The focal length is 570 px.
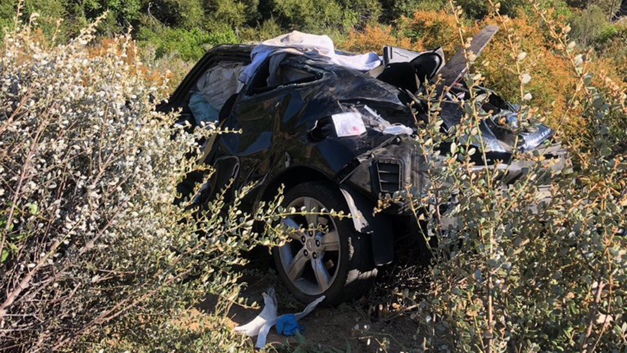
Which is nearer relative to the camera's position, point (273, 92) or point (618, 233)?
point (618, 233)

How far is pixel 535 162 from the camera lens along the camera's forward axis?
6.89ft

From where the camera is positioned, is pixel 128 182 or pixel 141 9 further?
pixel 141 9

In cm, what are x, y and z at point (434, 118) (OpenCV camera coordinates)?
(48, -23, 225)

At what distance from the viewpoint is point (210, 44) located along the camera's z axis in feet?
70.6

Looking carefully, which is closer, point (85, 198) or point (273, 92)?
point (85, 198)

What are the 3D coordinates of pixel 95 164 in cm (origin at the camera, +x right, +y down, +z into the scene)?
(-91, -5, 238)

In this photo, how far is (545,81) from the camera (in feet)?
27.9

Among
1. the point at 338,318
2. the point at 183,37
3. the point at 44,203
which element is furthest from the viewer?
the point at 183,37

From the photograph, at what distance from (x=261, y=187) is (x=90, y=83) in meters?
1.57

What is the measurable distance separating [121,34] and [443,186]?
77.2 inches

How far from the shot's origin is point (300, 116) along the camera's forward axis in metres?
3.95

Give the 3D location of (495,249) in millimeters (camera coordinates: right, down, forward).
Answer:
(632, 252, 1982)

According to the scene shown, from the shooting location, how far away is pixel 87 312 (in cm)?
241

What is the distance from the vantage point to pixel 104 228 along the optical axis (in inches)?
88.0

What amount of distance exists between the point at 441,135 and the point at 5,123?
173cm

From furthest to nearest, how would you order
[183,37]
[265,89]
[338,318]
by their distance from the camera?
1. [183,37]
2. [265,89]
3. [338,318]

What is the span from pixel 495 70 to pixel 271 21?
17.7 m

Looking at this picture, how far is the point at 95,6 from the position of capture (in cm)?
2342

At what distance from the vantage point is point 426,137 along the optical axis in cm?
233

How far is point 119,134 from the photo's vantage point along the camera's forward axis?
2.52 meters

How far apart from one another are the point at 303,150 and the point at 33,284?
1.96 m

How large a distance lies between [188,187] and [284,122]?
1.46 metres
